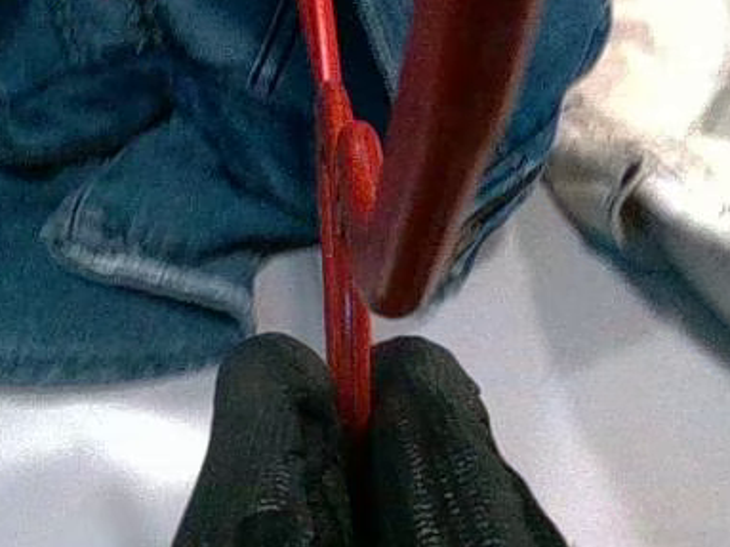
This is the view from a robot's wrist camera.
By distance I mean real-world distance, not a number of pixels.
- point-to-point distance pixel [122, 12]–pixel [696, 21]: 11 inches
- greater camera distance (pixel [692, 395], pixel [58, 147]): pixel [58, 147]
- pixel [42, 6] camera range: 11 inches
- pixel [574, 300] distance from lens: 10 inches
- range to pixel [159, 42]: 10 inches
